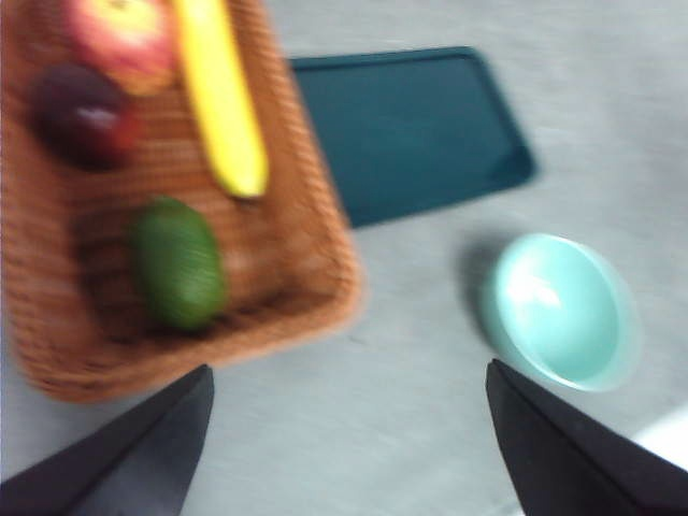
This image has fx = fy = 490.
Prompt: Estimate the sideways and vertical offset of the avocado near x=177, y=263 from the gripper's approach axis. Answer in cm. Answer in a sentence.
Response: The alignment correction needed for the avocado near x=177, y=263 in the end effector's frame is 10.3 centimetres to the left and 3.3 centimetres down.

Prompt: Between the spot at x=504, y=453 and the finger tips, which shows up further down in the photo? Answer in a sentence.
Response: The spot at x=504, y=453 is further down in the photo.

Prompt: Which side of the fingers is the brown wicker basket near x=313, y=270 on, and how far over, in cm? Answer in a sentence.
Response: The lateral shift required before the jaws line up with the brown wicker basket near x=313, y=270 is 2.8 centimetres to the left.

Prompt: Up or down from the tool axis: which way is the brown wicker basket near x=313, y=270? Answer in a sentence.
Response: In the end effector's frame, pointing straight at the brown wicker basket near x=313, y=270 requires the gripper to move down.

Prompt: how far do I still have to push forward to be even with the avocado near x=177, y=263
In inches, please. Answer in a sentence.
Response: In the gripper's forward direction, the gap from the tips to the avocado near x=177, y=263 measures 6.4 inches.

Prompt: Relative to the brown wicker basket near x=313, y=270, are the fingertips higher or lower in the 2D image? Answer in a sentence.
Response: In the 2D image, the fingertips appear lower than the brown wicker basket near x=313, y=270.

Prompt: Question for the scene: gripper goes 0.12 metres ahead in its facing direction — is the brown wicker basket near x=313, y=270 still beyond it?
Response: Yes.

